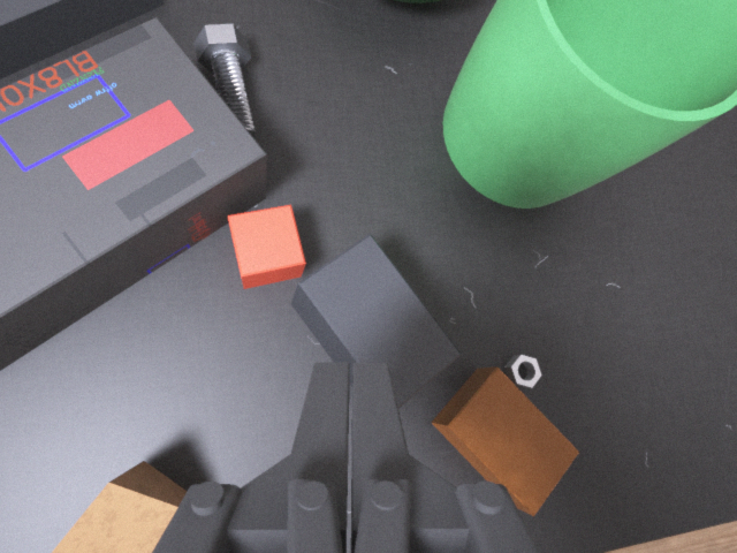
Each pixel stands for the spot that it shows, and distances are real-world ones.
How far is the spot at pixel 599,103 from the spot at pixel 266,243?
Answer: 153 millimetres
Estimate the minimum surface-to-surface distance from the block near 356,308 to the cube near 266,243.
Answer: 9 millimetres
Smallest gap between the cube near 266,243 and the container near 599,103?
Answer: 105 millimetres
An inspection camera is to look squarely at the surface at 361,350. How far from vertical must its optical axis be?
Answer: 1°
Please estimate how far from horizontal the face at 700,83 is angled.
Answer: 89°
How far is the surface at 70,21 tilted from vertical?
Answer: 0°
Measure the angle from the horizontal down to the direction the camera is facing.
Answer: 72°
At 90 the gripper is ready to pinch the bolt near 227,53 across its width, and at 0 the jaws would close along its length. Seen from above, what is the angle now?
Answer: 75°
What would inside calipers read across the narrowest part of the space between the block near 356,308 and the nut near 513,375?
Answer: 49 millimetres
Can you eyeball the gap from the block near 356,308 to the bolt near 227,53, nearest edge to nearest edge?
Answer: 84 millimetres
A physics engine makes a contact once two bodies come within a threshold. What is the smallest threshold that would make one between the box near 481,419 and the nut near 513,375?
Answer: 8 millimetres
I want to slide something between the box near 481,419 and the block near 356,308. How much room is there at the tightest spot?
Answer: 25 millimetres
